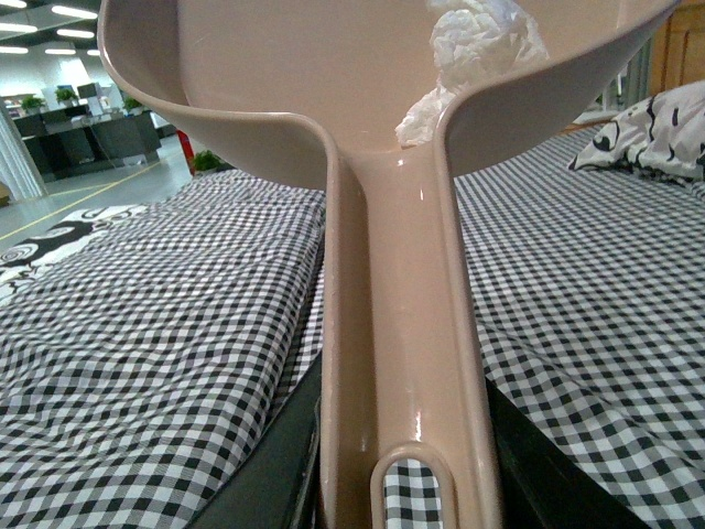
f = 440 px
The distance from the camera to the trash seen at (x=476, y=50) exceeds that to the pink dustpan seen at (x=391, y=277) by 5 centimeters.
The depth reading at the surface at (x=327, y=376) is 8 centimeters.
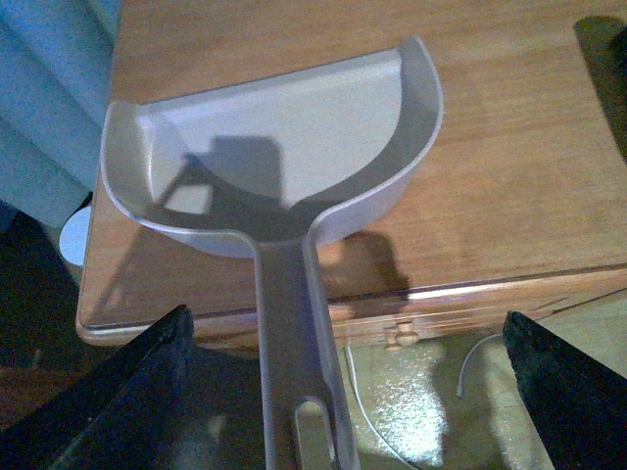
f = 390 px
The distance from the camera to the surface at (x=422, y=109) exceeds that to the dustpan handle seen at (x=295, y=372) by 10 centimeters.
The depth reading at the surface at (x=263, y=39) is 33 centimeters.
